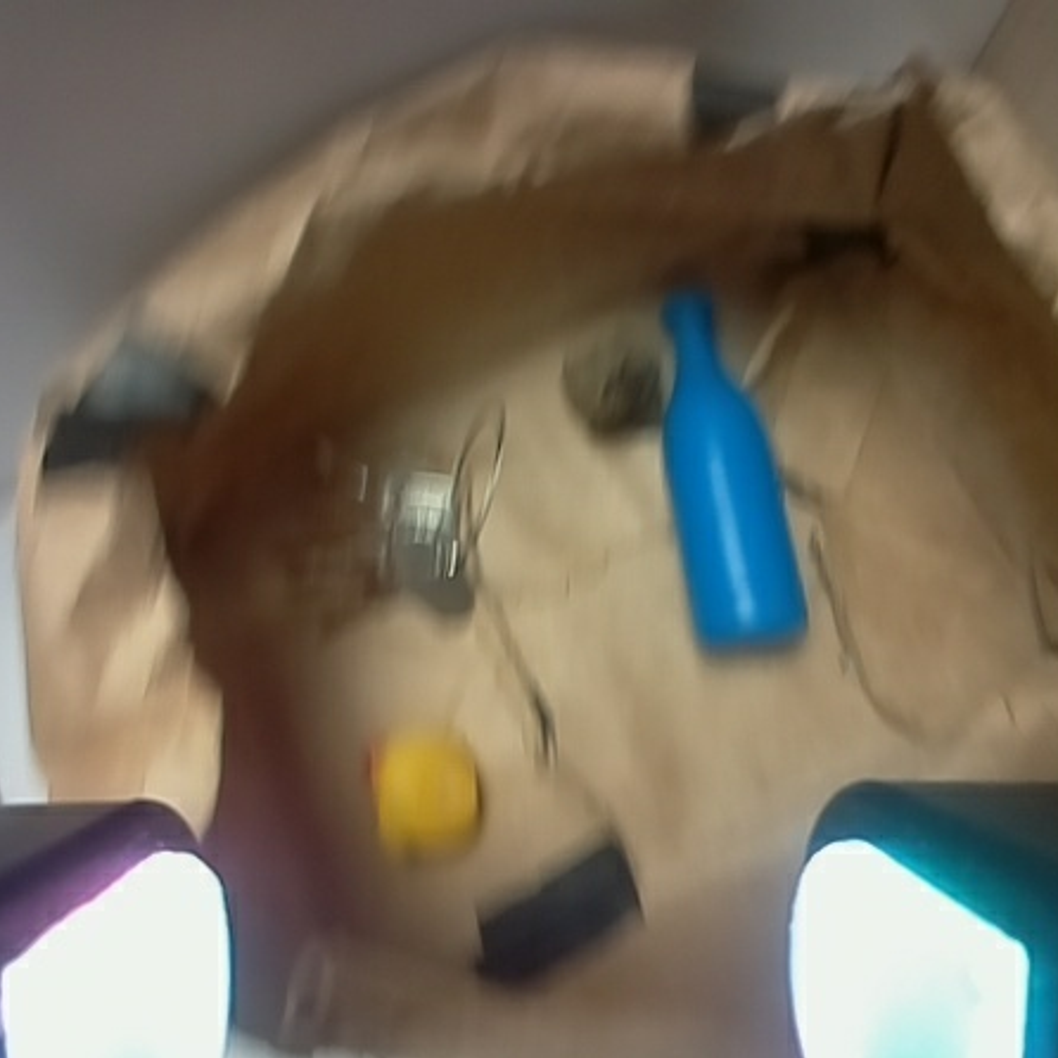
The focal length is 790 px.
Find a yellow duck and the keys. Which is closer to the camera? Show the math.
Yellow duck: at (425, 793), depth ≈ 21.8 cm
Keys: at (425, 511), depth ≈ 25.1 cm
Depths: 21.8 < 25.1
Closer: yellow duck
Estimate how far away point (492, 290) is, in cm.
24.2
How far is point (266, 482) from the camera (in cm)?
25.3
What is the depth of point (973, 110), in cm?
14.1
